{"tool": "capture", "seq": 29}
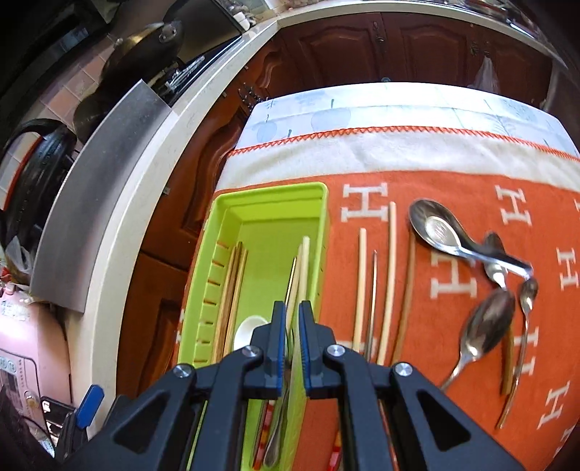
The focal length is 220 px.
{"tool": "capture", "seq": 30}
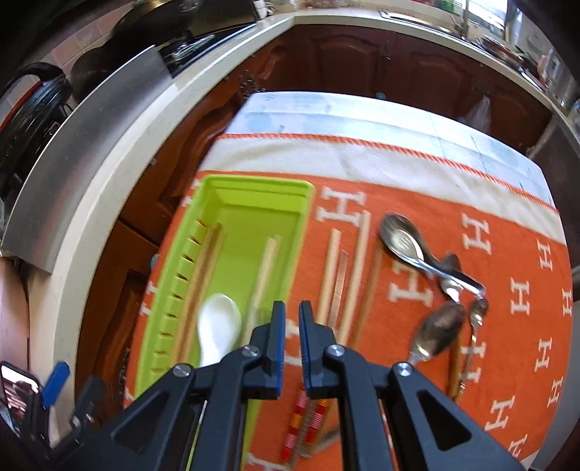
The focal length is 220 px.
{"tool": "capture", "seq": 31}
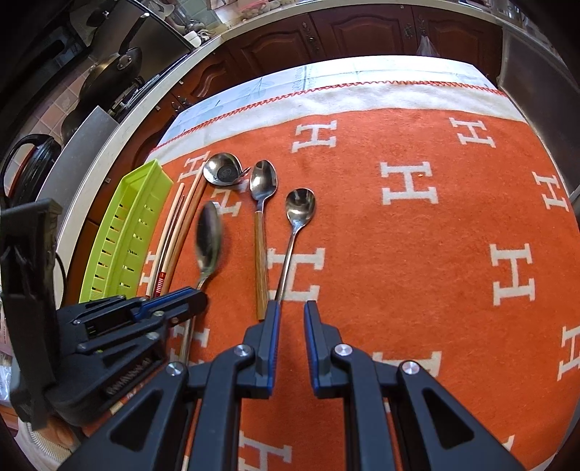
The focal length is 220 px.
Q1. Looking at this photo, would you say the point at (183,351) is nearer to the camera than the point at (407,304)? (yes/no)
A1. no

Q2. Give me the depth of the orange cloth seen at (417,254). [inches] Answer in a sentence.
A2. The orange cloth seen at (417,254) lies at roughly 5.3 inches from the camera.

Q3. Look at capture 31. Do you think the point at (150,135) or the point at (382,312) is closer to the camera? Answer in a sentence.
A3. Looking at the point at (150,135) and the point at (382,312), what sits nearer the lens is the point at (382,312).

